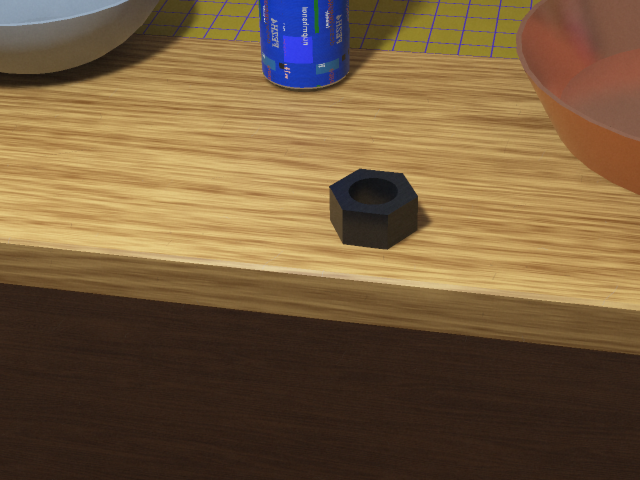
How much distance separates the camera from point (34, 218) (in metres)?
0.623

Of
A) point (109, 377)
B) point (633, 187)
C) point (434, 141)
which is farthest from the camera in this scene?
point (109, 377)

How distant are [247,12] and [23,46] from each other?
177 mm

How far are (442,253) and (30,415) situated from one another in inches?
39.01

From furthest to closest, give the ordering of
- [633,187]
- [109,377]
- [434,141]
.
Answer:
1. [109,377]
2. [434,141]
3. [633,187]

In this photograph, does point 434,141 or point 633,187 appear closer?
point 633,187

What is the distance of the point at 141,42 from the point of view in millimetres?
788

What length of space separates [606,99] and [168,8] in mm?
305

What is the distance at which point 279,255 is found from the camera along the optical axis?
591mm

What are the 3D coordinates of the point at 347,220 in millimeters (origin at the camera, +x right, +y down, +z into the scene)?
(13, -9, 589)

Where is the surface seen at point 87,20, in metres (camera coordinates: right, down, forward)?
(-0.132, -0.125, 0.697)

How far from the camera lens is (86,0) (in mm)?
820

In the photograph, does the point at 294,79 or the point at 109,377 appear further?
the point at 109,377

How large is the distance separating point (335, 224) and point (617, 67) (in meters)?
0.235

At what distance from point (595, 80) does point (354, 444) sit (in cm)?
78.0

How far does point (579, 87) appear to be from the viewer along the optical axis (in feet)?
2.345

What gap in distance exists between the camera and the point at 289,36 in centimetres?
70.4

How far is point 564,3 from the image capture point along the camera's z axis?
2.389 feet

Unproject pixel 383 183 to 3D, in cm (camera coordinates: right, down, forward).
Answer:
(3.2, -2.8, 60.9)

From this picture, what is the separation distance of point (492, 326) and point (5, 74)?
14.10 inches

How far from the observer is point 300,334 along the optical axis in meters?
1.584

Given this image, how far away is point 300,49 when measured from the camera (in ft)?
2.320

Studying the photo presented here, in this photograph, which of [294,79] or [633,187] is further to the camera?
[294,79]
